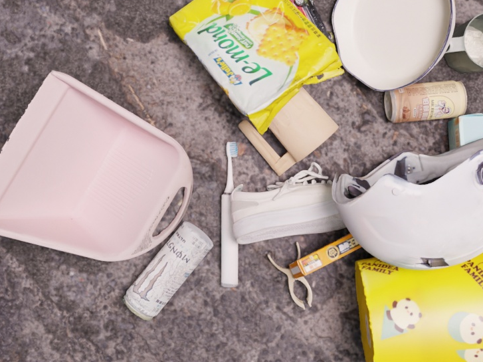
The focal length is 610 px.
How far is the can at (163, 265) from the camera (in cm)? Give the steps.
Edge pixels: (201, 230), (133, 313)
Real size across the view ~ 16.1 cm
Apparent size = sqrt((201 - 133)**2 + (313 - 230)**2) = 107 px
Distance from the camera = focal length * real size / apparent size = 610 * 16.1 / 107 = 91.8 cm
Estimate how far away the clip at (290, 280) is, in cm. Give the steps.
Edge pixels: (268, 252), (311, 307)
Real size across the view ~ 10.7 cm
Apparent size = sqrt((311 - 268)**2 + (307 - 252)**2) = 70 px
Distance from the camera = focal length * real size / apparent size = 610 * 10.7 / 70 = 93.2 cm
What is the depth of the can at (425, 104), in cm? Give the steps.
Edge pixels: (384, 105), (467, 97)
Real size across the view ~ 12.9 cm
Apparent size = sqrt((467 - 384)**2 + (105 - 97)**2) = 83 px
Distance from the camera = focal length * real size / apparent size = 610 * 12.9 / 83 = 94.8 cm
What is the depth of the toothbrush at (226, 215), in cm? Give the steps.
Edge pixels: (229, 142), (229, 287)
Real size across the view ~ 22.3 cm
Apparent size = 287 - 142 = 145 px
Distance from the camera = focal length * real size / apparent size = 610 * 22.3 / 145 = 93.8 cm
